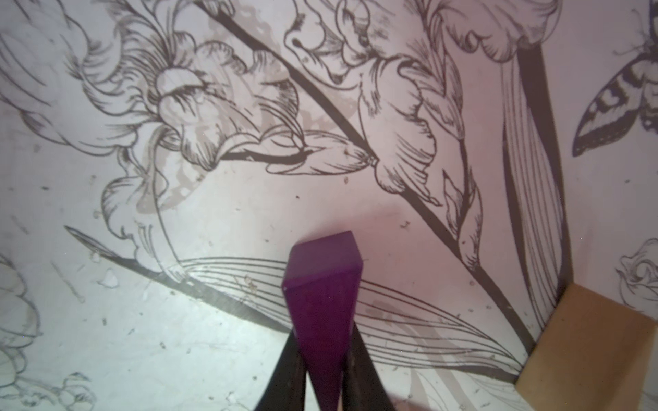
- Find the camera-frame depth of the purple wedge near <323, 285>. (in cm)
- 6.9 cm
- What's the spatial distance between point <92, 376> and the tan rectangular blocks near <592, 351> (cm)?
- 21.5 cm
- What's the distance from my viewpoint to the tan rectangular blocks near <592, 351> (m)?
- 0.100 m
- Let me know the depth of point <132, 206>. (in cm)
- 8.9 cm
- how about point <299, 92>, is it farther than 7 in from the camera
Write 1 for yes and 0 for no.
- 0
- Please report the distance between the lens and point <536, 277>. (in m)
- 0.113 m
